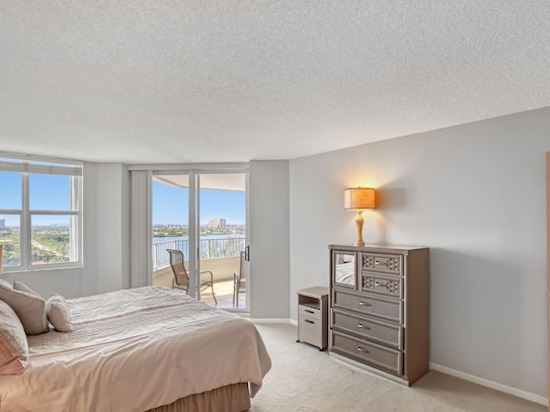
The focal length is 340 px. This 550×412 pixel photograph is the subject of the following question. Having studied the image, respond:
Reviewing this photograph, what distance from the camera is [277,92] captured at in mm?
2549

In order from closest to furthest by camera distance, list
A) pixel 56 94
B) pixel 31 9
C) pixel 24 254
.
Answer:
pixel 31 9 < pixel 56 94 < pixel 24 254

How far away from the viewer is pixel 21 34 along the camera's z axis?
1721 mm

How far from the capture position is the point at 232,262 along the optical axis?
5679mm

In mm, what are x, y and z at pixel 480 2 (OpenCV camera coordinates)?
(883, -876, 1500)

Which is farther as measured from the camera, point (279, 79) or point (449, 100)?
point (449, 100)

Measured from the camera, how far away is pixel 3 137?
3873 millimetres

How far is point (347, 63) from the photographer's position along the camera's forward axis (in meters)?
2.08

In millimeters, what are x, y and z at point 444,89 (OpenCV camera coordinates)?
(1223, -844, 2520)

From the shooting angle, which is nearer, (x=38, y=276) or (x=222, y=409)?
(x=222, y=409)

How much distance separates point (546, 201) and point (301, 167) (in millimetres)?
2936

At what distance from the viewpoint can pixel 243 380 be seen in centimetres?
272

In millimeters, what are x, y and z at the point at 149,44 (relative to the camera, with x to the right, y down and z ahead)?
(-673, -867, 1832)

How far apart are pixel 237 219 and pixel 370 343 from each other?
9.43 feet

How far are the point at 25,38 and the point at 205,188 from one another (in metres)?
4.00

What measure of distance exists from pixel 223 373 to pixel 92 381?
915 mm

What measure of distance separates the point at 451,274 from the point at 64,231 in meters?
5.44

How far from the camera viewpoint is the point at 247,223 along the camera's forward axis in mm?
5508

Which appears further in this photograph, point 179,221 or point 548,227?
point 179,221

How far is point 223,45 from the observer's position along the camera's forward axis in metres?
1.85

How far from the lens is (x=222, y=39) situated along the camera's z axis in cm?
180

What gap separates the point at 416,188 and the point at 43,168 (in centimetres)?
519

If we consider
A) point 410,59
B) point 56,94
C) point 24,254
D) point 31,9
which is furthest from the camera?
point 24,254
